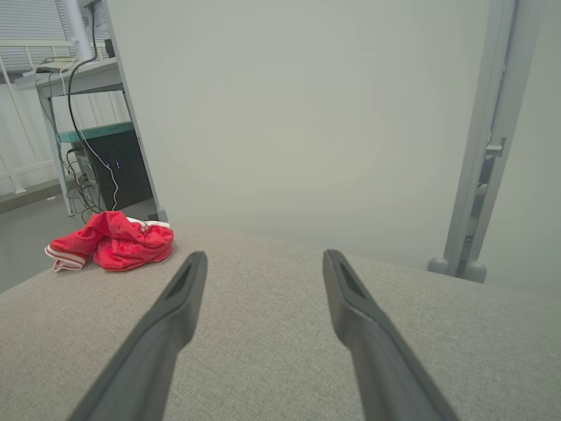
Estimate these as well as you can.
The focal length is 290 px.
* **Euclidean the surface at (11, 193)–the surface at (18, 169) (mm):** 197
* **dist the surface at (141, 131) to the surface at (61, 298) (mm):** 736
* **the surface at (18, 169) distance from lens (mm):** 2031
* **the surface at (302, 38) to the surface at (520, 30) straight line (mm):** 380
